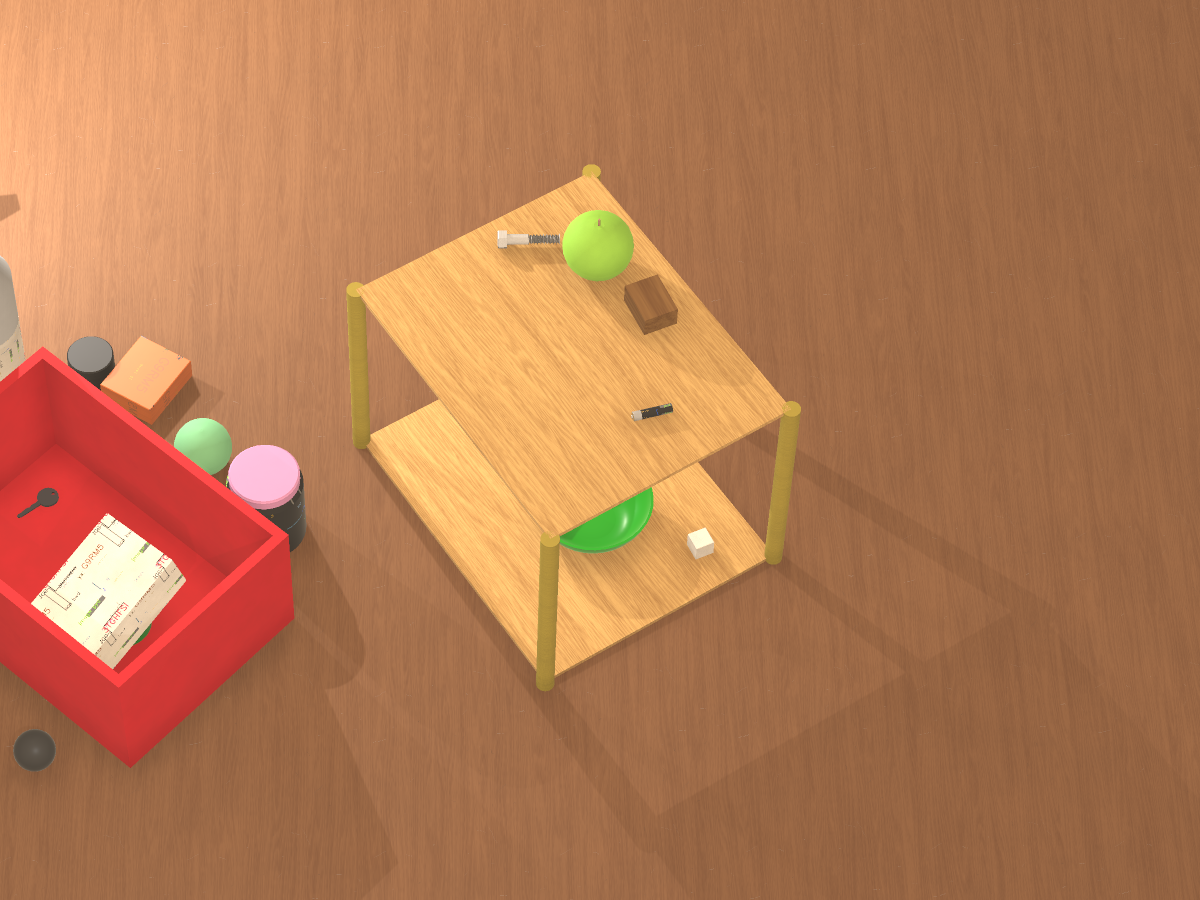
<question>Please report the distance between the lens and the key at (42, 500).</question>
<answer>4.26 m</answer>
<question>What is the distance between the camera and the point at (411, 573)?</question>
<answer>4.23 m</answer>
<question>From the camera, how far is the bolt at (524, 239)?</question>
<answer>4.12 m</answer>
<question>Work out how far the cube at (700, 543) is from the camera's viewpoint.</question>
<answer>4.23 m</answer>
